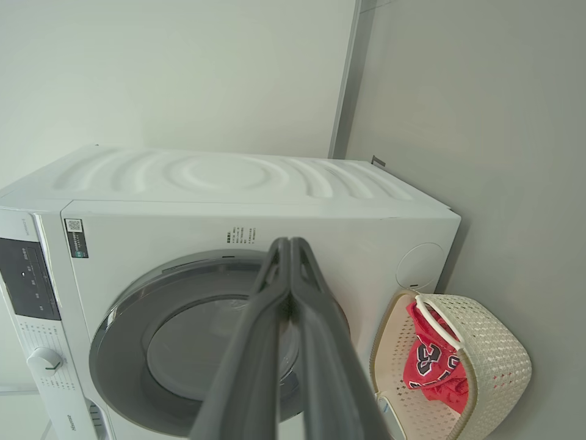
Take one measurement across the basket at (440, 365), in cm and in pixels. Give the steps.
True size ≈ 26.5 cm
Endpoints: (370, 365), (530, 365)
Size in the image = 530 − 370 = 160 px
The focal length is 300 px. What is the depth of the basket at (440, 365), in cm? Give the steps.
Depth = focal length × true size ÷ size in the image = 300 × 26.5 ÷ 160 = 49.7 cm
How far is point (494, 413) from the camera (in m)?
0.384
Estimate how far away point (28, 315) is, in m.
0.519
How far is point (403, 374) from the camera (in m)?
0.587
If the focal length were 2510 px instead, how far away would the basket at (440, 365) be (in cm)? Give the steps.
Depth = focal length × true size ÷ size in the image = 2510 × 26.5 ÷ 160 = 415.7 cm
